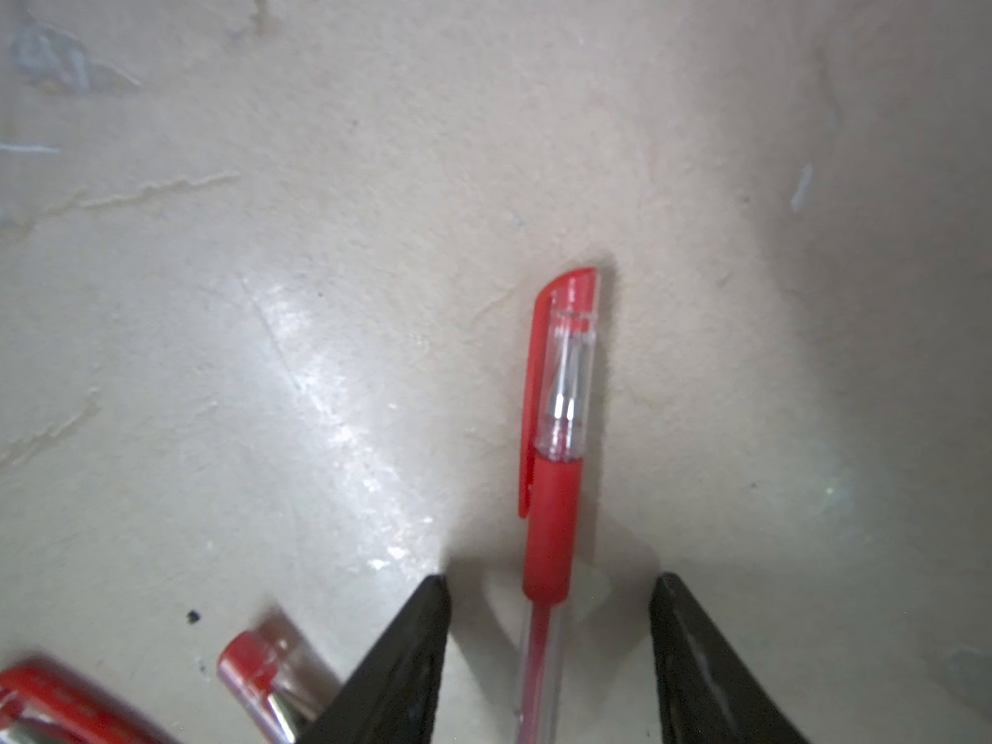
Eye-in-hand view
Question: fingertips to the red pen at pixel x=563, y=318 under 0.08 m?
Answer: yes

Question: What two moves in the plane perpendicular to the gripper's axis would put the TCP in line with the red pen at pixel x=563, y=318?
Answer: 0.004 m right; 0.056 m up

